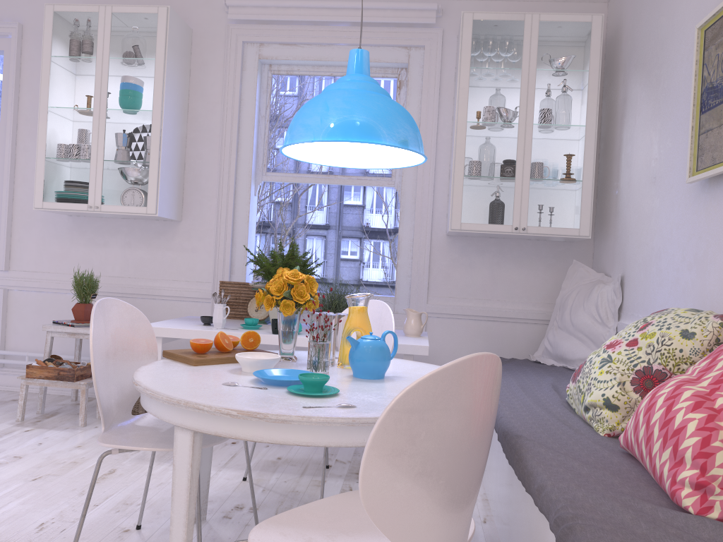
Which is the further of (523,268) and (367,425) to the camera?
(523,268)

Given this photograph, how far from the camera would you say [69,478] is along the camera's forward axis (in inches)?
107

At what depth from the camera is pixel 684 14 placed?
278 centimetres

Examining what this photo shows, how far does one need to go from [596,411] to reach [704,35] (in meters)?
1.51

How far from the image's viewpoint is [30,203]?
4381 mm

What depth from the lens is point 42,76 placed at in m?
3.95

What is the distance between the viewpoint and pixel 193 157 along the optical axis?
427 centimetres

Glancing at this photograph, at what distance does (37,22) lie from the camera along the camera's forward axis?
4.38 m

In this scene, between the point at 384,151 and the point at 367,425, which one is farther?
the point at 384,151

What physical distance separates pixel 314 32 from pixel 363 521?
3.56m

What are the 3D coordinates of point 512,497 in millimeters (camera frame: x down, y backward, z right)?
(761, -2105, 509)

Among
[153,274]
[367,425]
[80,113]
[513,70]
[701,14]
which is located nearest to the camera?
[367,425]

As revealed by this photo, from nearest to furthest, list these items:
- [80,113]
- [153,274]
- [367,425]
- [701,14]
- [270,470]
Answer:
[367,425]
[701,14]
[270,470]
[80,113]
[153,274]

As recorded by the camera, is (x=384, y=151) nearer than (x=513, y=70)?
Yes

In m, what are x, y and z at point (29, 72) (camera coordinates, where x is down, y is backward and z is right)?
(-1.39, -4.39, -2.33)

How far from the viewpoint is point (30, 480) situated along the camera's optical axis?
8.74 ft

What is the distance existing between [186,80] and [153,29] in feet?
1.36

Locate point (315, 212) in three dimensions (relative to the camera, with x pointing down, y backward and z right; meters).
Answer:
(-0.70, -7.57, -0.55)

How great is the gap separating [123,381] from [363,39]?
2.94 meters

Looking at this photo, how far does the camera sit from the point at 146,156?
3.89 m

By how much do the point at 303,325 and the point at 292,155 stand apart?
149cm

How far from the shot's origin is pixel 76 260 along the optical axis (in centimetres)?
435

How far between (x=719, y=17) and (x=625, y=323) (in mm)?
1546
